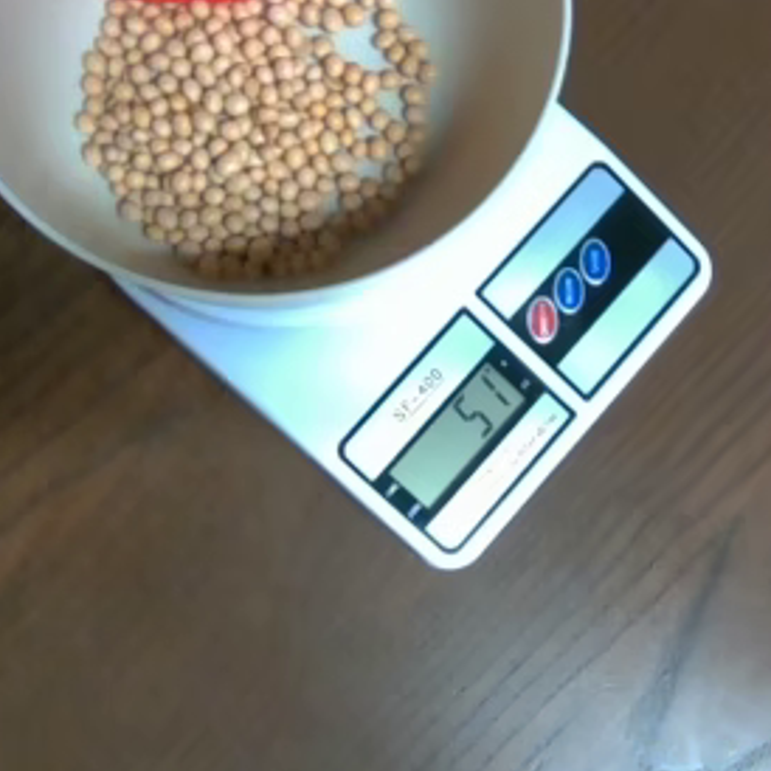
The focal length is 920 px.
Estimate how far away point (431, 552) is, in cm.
31.3
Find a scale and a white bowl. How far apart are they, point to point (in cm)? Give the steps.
Scale: at (443, 386), depth ≈ 31.4 cm
White bowl: at (9, 26), depth ≈ 25.4 cm
Gap in the image plane ≈ 15.5 cm
Depth gap = 31.4 - 25.4 = 6.0 cm
Distance = sqrt(gap in the image plane^2 + depth gap^2) = sqrt(15.5^2 + 6.0^2) = 16.6 cm
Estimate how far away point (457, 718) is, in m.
0.326
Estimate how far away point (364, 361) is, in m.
0.310
